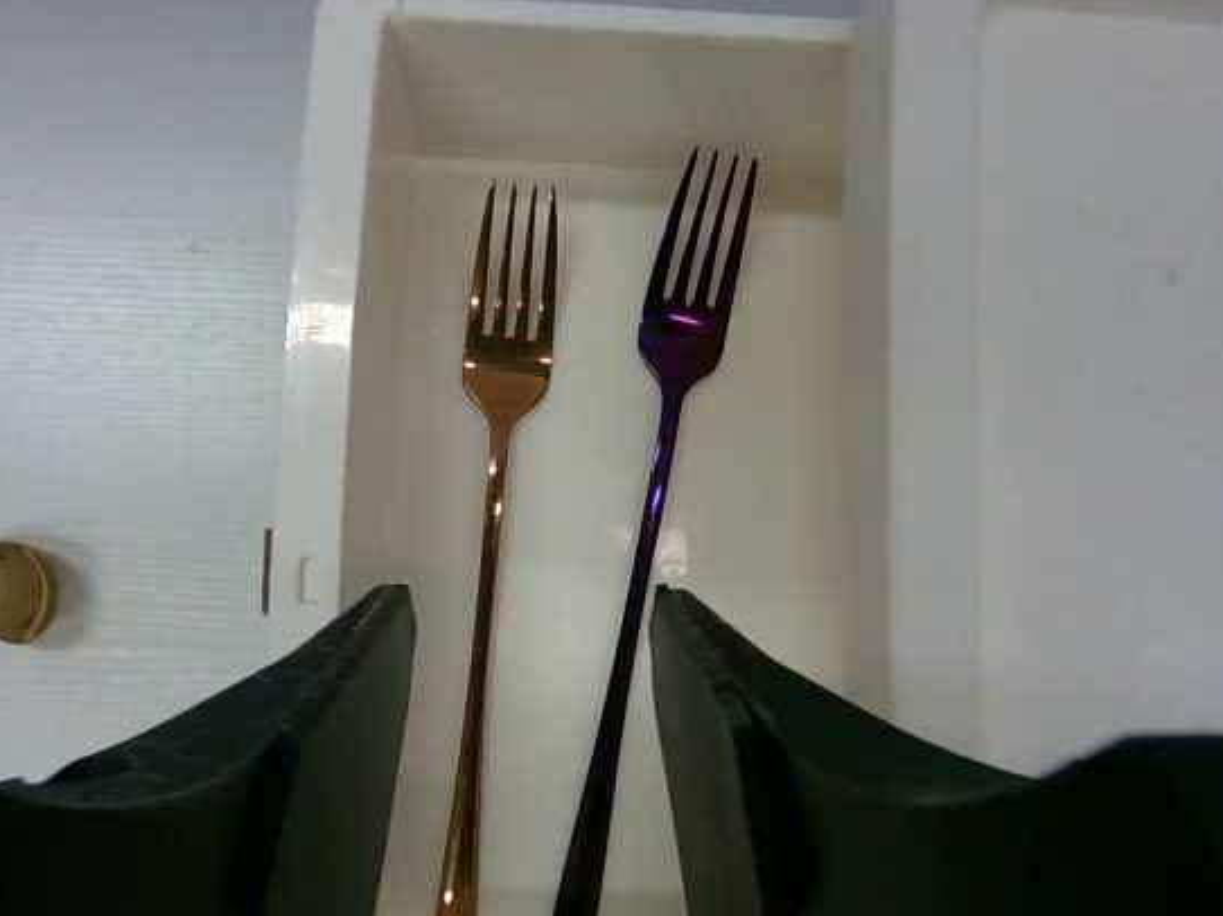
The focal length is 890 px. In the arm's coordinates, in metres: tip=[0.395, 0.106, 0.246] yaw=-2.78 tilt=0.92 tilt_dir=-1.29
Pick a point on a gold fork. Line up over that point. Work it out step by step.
Gold fork: pixel (497, 508)
Going straight down, the gripper lands at: (499, 581)
Offset right in the image: about -0.001 m
Offset up in the image: about 0.020 m
Image right, in the arm's axes = (cos(yaw), sin(yaw)) = (cos(-2.78), sin(-2.78)) = (-0.935, -0.354)
Image up, in the arm's axes = (-sin(yaw), cos(yaw)) = (0.354, -0.935)
Move = offset right * image right + offset up * image up = -0.001 * (-0.935, -0.354) + 0.020 * (0.354, -0.935) = (0.008, -0.018) m
Goal = tip + move = (0.395, 0.106) + (0.008, -0.018) = (0.403, 0.088) m
Distance to move = sqrt(0.008^2 + (-0.018)^2) = 0.01970 m
Already lined up (within 0.02 m)? 0.01970 < 0.02, so yes
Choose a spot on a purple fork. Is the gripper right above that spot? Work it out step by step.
Purple fork: pixel (682, 346)
Going straight down, the gripper lands at: (499, 581)
Offset right in the image: about 0.048 m
Offset up in the image: about 0.063 m
Image right, in the arm's axes = (cos(yaw), sin(yaw)) = (cos(-2.78), sin(-2.78)) = (-0.935, -0.354)
Image up, in the arm's axes = (-sin(yaw), cos(yaw)) = (0.354, -0.935)
Move = offset right * image right + offset up * image up = 0.048 * (-0.935, -0.354) + 0.063 * (0.354, -0.935) = (-0.023, -0.076) m
Goal = tip + move = (0.395, 0.106) + (-0.023, -0.076) = (0.372, 0.030) m
Distance to move = sqrt((-0.023)^2 + (-0.076)^2) = 0.079 m
Lined up (within 0.02 m)? 0.079 >= 0.02, so no
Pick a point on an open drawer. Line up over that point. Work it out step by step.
Open drawer: pixel (806, 395)
Going straight down, the gripper lands at: (499, 581)
Offset right in the image: about 0.082 m
Offset up in the image: about 0.049 m
Image right, in the arm's axes = (cos(yaw), sin(yaw)) = (cos(-2.78), sin(-2.78)) = (-0.935, -0.354)
Image up, in the arm's axes = (-sin(yaw), cos(yaw)) = (0.354, -0.935)
Move = offset right * image right + offset up * image up = 0.082 * (-0.935, -0.354) + 0.049 * (0.354, -0.935) = (-0.059, -0.075) m
Goal = tip + move = (0.395, 0.106) + (-0.059, -0.075) = (0.336, 0.031) m
Distance to move = sqrt((-0.059)^2 + (-0.075)^2) = 0.095 m
Already lined up (within 0.02 m)? 0.095 >= 0.02, so no
